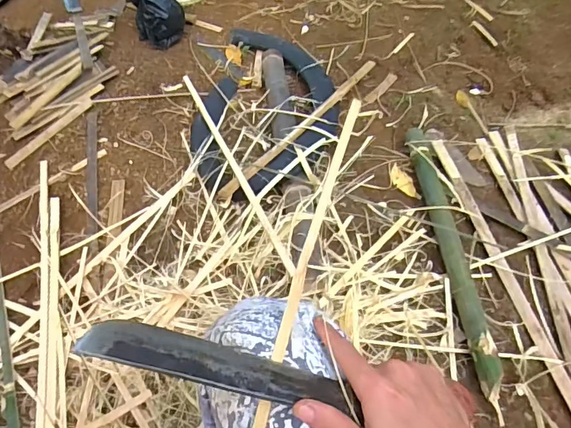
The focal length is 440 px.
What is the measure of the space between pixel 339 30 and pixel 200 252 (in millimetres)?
918

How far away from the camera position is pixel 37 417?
71.2 centimetres

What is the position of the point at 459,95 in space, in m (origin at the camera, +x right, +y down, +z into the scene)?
(0.471, -0.322, 1.233)

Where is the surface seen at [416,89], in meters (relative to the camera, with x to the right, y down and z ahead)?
(0.359, -0.344, 1.245)

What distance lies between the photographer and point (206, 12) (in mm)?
1465

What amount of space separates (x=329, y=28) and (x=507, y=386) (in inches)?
44.31

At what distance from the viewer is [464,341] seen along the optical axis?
0.803m

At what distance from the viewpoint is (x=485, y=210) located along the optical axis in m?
0.983

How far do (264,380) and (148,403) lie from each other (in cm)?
48.1

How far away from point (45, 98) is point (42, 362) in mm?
637

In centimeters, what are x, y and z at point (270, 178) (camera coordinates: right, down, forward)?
(-3.5, -7.6, 93.7)

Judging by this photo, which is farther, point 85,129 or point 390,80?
point 390,80

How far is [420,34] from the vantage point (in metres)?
1.398

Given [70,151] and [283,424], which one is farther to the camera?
[70,151]

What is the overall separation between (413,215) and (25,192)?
2.834ft

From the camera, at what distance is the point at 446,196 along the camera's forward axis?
98.0 cm

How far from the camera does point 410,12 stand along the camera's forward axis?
146.8 cm

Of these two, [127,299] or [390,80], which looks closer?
[127,299]

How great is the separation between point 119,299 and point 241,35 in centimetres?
88.5

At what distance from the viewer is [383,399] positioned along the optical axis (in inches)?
13.39

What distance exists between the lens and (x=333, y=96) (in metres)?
1.156

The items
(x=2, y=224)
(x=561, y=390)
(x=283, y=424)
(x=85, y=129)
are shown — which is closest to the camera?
(x=283, y=424)

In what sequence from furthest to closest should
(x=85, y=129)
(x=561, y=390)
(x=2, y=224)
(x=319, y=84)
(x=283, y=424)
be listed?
(x=319, y=84), (x=85, y=129), (x=2, y=224), (x=561, y=390), (x=283, y=424)
